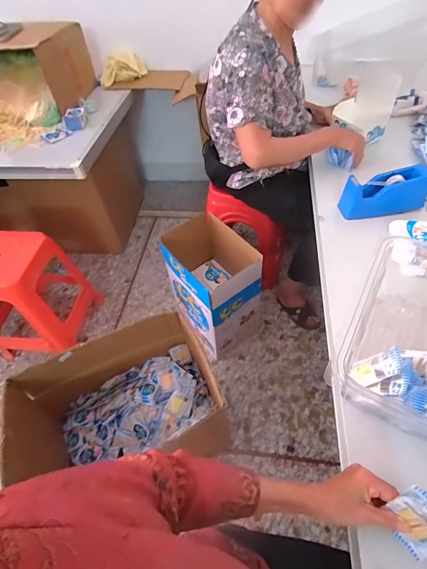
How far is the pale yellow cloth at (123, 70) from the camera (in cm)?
154.2
